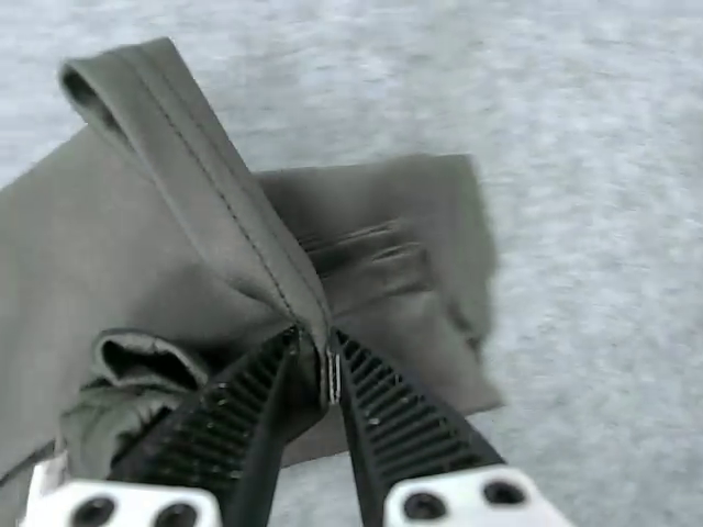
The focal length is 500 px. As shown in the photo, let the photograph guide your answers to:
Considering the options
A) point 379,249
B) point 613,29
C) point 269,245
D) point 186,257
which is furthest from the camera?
point 613,29

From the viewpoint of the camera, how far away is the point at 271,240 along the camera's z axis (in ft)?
0.43

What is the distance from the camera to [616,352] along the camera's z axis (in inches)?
9.71

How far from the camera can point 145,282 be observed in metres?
0.17

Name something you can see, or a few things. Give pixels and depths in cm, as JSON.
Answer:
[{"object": "olive shirt", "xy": [133, 265], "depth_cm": 17.1}]

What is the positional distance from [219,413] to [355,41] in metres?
0.20

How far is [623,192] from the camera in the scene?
0.853 feet

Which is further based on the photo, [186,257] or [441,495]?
[186,257]

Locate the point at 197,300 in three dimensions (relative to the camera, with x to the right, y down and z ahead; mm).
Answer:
(-49, 15, 173)

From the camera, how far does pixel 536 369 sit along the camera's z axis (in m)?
0.24

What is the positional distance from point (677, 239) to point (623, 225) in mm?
33

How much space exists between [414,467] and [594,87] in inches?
10.00

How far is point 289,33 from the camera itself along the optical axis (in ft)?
0.78

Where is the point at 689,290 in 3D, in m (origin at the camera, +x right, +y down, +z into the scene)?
(0.181, 0.017, 0.259)

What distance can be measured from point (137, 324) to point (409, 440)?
4.63 inches

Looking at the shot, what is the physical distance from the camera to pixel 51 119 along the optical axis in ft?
0.70

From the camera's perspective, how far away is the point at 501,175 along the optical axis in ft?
0.81

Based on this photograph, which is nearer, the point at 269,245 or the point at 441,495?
the point at 441,495
